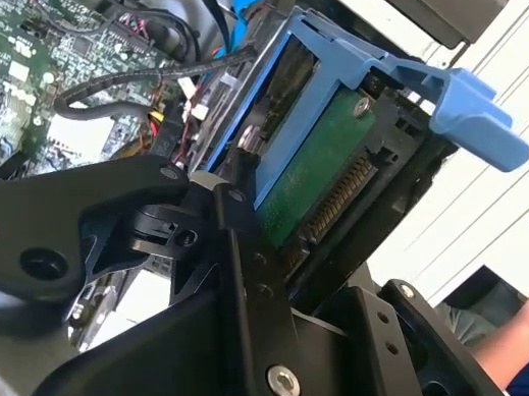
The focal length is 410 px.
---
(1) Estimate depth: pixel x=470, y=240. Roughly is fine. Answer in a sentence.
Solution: It's 0.45 metres away.
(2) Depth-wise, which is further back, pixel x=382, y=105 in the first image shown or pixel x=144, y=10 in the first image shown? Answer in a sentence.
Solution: Pixel x=144, y=10 in the first image shown is more distant.
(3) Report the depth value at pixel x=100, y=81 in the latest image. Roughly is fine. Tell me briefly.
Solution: About 0.19 metres from the camera.
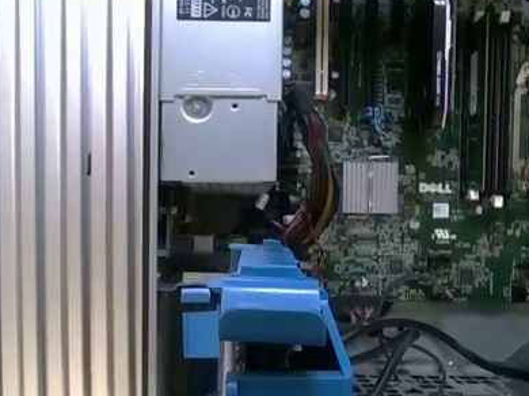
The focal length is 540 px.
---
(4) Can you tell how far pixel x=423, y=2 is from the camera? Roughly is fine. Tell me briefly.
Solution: Looks like 0.42 metres.
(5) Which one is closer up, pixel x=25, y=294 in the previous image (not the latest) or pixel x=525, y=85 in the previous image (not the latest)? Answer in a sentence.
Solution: I'd say pixel x=25, y=294 in the previous image (not the latest).
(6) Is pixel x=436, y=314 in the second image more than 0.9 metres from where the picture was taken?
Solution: no
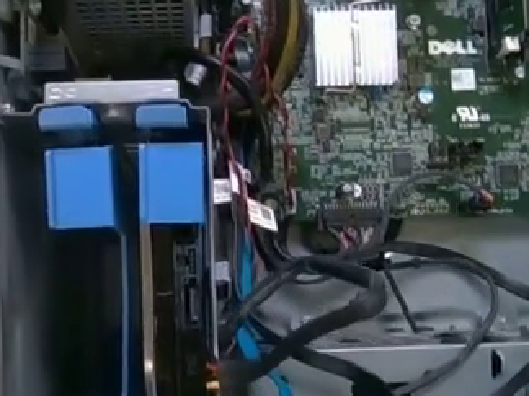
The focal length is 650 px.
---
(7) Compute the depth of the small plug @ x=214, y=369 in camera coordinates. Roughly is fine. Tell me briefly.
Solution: 0.20 metres from the camera.
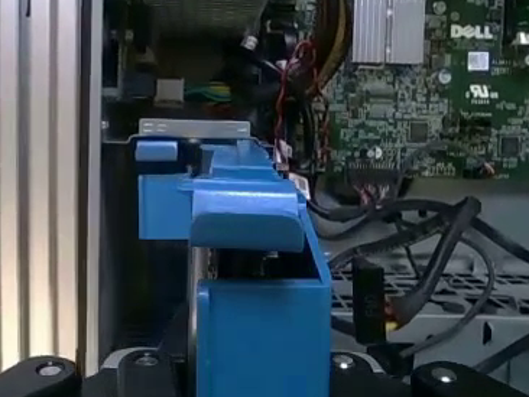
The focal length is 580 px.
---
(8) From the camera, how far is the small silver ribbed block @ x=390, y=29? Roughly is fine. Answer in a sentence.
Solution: That's 0.36 metres.
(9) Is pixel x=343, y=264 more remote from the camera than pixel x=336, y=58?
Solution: yes
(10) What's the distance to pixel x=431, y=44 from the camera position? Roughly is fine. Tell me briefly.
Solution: About 0.37 metres.
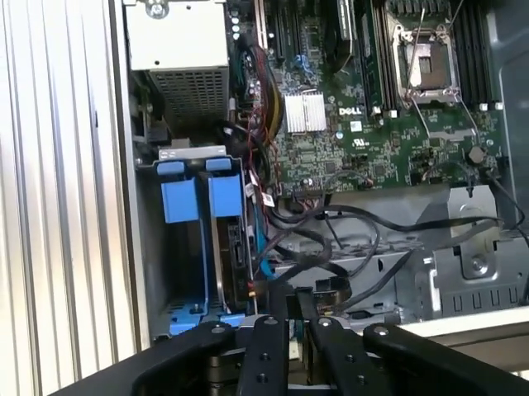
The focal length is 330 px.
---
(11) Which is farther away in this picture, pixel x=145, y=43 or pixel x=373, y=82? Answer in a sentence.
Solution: It would be pixel x=373, y=82.
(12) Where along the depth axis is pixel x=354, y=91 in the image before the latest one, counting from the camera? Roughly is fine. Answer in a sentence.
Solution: Its depth is about 0.37 metres.
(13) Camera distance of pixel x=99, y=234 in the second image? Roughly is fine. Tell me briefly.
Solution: About 0.45 metres from the camera.
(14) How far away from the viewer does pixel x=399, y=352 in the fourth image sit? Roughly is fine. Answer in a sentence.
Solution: I'd say 0.30 metres.
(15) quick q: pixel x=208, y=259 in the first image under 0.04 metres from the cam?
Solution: no
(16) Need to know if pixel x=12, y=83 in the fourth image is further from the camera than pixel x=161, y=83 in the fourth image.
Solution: yes
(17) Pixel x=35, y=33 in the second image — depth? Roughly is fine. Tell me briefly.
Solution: About 0.46 metres.
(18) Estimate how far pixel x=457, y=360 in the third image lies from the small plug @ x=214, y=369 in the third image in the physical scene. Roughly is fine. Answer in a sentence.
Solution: That's roughly 0.12 metres.
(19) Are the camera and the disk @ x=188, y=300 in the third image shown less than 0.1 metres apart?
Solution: no
